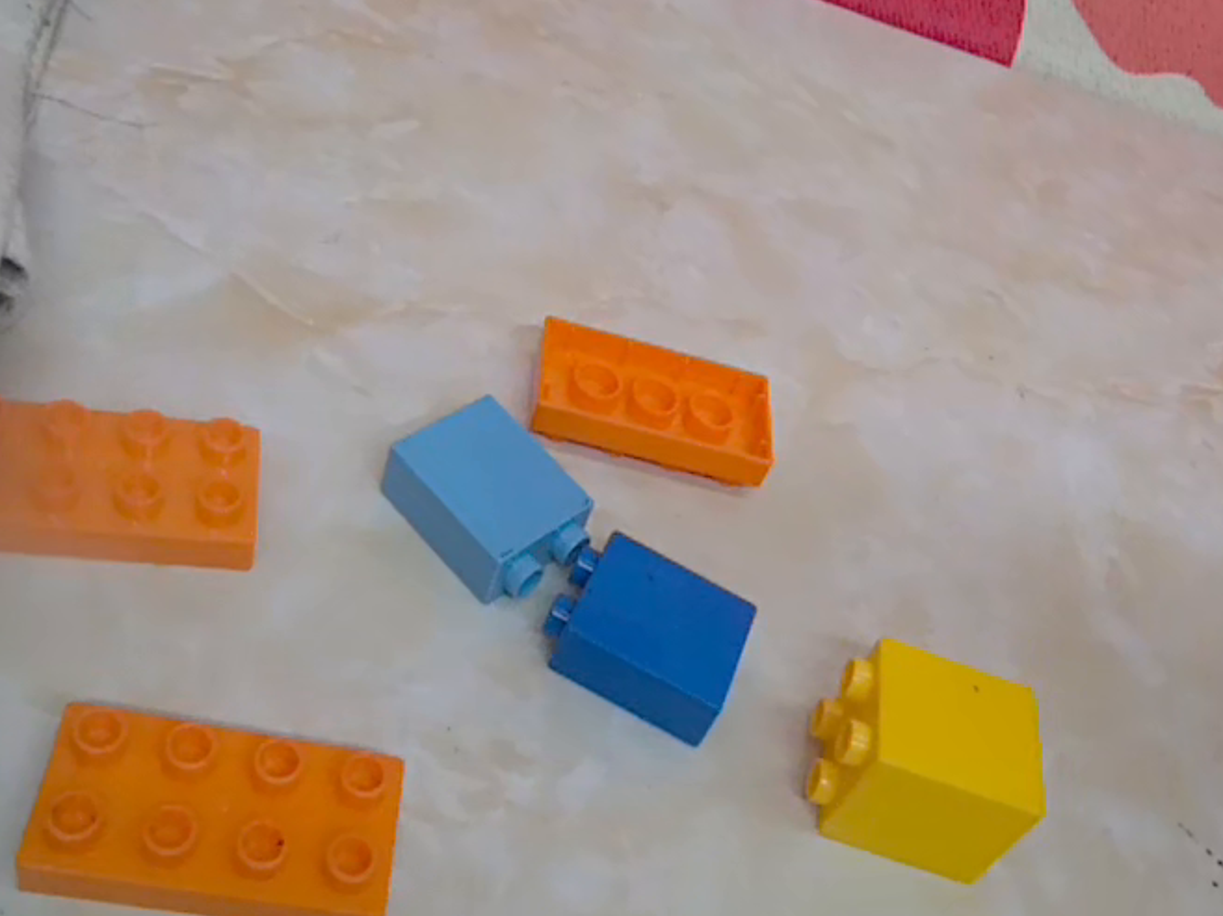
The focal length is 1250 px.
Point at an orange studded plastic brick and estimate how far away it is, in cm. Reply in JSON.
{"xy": [194, 816], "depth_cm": 22.5}
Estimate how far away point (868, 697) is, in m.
0.275
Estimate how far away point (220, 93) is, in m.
0.367
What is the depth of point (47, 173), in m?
0.327
